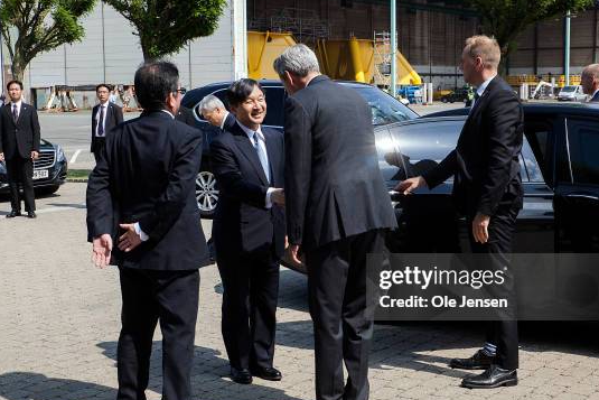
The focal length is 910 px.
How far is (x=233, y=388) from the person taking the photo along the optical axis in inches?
212

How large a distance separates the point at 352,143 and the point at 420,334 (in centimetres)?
244

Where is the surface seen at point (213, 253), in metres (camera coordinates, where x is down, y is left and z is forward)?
(0.36, 0.58, 6.14)

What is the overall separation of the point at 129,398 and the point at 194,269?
0.79 metres

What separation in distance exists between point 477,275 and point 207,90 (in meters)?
8.07

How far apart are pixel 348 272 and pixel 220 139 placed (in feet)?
4.17

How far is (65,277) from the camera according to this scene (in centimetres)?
886

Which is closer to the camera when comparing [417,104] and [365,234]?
[365,234]

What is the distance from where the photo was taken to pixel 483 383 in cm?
521

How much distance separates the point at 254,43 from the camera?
5150cm

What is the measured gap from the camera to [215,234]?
5.52m

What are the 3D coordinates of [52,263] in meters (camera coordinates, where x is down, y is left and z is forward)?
(0.67, 2.60, 9.56)

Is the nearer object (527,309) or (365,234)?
(365,234)

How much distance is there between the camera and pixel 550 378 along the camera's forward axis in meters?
5.41

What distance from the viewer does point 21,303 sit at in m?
7.78

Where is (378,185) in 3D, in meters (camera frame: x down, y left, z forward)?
(-0.07, -0.41, 4.65)

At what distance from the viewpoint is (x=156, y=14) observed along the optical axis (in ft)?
60.2

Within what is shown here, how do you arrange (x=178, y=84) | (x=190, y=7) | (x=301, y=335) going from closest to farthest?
(x=178, y=84)
(x=301, y=335)
(x=190, y=7)

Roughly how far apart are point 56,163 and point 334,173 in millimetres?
11823

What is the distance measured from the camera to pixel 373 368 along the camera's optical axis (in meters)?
5.71

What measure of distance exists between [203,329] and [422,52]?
7041 centimetres

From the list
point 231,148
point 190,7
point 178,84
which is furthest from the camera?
point 190,7
